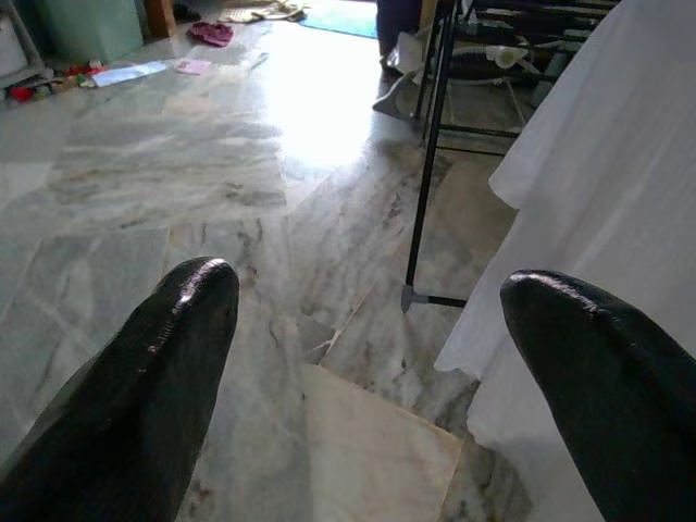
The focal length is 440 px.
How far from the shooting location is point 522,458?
2.446ft

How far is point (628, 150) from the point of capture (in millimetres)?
397

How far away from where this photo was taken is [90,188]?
1.25 m

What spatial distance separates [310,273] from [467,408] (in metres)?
0.47

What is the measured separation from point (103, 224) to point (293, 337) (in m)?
0.62

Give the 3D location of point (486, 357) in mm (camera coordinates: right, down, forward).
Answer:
(235, 166, 771)

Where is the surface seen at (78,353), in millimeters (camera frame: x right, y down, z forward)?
(-555, 187, 895)

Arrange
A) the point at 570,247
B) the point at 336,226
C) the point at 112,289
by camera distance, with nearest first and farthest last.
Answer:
the point at 570,247
the point at 112,289
the point at 336,226

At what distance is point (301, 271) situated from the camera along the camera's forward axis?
3.570 ft

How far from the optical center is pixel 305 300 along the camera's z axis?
1.03 m

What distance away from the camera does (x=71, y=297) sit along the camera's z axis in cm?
98.8

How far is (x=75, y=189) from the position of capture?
1.24m

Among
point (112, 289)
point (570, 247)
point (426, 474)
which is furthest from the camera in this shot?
point (112, 289)

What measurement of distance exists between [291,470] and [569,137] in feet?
2.21

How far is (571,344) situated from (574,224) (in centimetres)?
44.4

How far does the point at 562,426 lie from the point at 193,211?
4.060ft

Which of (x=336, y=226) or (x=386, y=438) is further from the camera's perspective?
(x=336, y=226)

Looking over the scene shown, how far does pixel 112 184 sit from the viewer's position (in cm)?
126.8

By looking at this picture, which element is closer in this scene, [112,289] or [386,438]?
[386,438]

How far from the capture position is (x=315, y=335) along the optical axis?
3.161 feet

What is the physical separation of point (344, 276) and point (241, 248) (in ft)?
0.90

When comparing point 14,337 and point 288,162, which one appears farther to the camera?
point 288,162

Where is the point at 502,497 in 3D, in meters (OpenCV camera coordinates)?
(0.261, 0.408, 0.763)
